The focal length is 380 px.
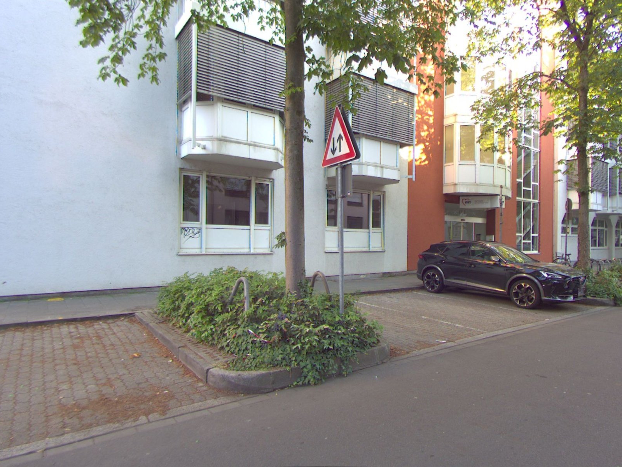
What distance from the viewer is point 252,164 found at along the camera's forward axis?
1099 centimetres

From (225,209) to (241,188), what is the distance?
3.27ft

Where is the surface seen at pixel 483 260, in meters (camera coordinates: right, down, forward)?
(4.49, 0.68, 9.80)

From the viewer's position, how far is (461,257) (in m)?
10.4

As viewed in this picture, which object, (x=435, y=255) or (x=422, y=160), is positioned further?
(x=422, y=160)

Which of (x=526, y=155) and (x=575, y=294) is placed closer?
(x=575, y=294)

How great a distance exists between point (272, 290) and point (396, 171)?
1001 centimetres

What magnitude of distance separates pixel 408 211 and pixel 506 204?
7.69m

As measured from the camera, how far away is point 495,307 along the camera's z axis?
859 centimetres

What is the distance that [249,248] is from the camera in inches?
437

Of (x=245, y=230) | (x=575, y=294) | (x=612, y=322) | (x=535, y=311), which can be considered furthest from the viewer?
(x=245, y=230)

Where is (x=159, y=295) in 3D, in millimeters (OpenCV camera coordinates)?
(-2658, 1035, 6784)

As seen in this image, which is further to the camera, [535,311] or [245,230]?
[245,230]

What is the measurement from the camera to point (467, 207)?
2021 cm

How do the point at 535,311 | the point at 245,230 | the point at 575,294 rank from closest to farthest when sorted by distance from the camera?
the point at 535,311 → the point at 575,294 → the point at 245,230

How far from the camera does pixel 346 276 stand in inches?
517

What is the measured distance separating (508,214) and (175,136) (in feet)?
56.4

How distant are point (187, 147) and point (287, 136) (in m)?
5.09

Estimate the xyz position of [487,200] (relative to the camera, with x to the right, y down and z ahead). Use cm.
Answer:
(784, -143, 1676)

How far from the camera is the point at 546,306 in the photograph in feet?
29.0

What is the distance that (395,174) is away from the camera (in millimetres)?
12742

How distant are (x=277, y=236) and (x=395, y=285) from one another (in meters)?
6.88

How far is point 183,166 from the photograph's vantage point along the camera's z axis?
32.8 ft
